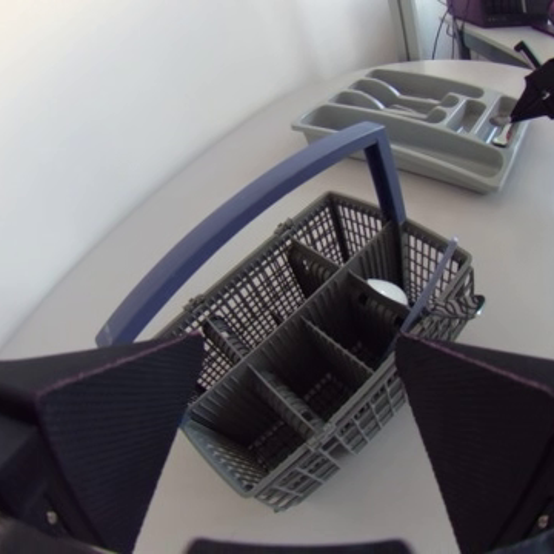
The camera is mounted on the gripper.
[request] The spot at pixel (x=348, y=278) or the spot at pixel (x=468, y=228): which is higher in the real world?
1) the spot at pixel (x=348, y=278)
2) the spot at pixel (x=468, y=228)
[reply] 1)
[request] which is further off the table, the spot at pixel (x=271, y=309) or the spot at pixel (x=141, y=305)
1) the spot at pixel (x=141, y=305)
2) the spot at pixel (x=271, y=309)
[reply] 1)
